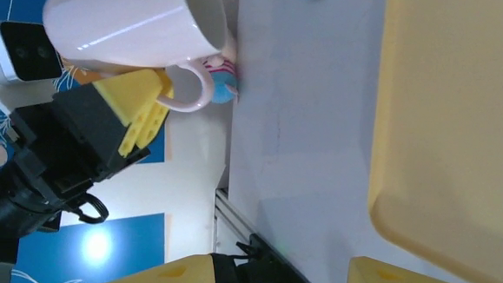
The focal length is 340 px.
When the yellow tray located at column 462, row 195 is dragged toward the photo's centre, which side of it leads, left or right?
left
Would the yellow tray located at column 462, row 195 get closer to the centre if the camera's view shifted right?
yes
